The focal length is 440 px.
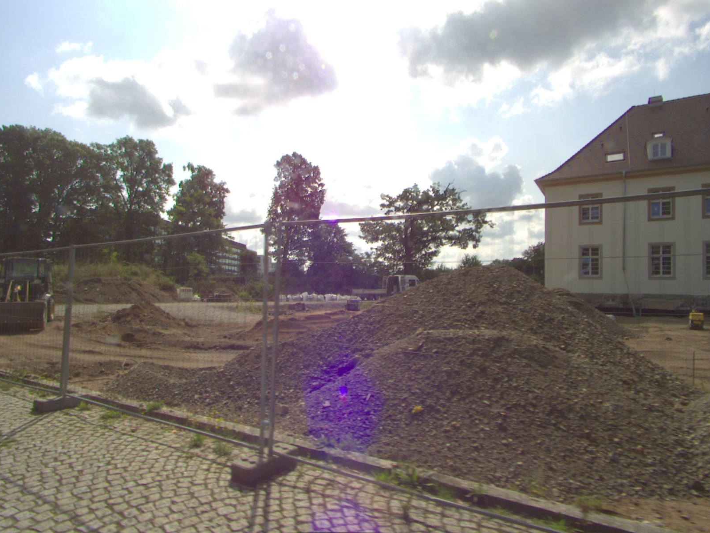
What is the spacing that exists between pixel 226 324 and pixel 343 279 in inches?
1469

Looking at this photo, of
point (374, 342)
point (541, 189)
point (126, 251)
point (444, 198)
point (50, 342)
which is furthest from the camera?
point (126, 251)

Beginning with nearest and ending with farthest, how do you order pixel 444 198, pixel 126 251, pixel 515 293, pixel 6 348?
pixel 515 293 < pixel 6 348 < pixel 444 198 < pixel 126 251

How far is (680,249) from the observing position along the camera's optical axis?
3091cm

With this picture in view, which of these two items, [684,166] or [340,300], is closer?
[684,166]

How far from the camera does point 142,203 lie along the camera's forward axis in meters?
76.0

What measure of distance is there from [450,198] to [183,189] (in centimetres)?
4528

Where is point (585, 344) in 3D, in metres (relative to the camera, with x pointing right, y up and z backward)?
(3.35, -1.10, -6.52)

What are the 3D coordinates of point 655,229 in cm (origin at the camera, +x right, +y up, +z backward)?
(2094, 246, -3166)

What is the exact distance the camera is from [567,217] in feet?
113

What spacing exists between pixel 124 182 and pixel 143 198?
6.70 meters

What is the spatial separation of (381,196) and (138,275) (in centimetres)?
4568

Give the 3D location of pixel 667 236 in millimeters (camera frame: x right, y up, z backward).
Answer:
(21544, 2006, -31298)

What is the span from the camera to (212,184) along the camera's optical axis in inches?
2924

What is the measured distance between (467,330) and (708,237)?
32.3 meters

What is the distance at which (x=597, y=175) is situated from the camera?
3302 centimetres

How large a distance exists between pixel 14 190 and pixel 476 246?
76001 mm

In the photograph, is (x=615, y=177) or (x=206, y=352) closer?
(x=206, y=352)

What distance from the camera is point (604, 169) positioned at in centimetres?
3346

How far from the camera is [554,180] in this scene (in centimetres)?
3448

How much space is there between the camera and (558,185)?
34685 mm

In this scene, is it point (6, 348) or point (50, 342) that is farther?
point (50, 342)

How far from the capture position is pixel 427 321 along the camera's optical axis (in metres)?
6.74
